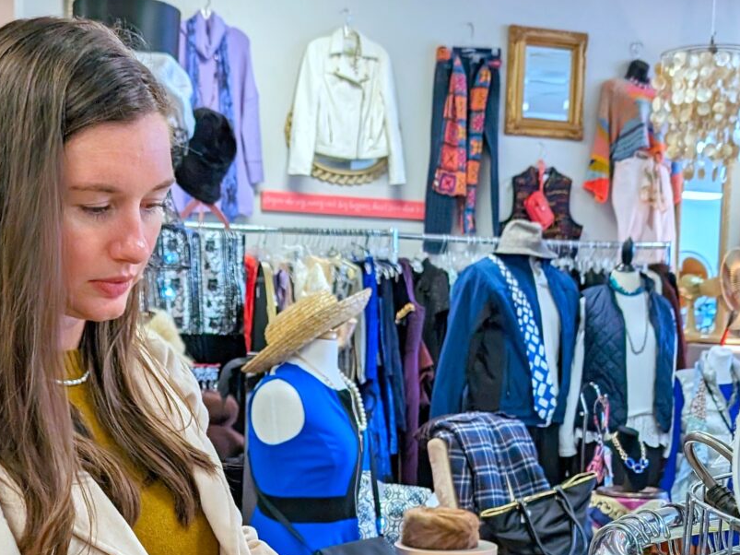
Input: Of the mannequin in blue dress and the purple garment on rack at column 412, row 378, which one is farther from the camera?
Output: purple garment on rack
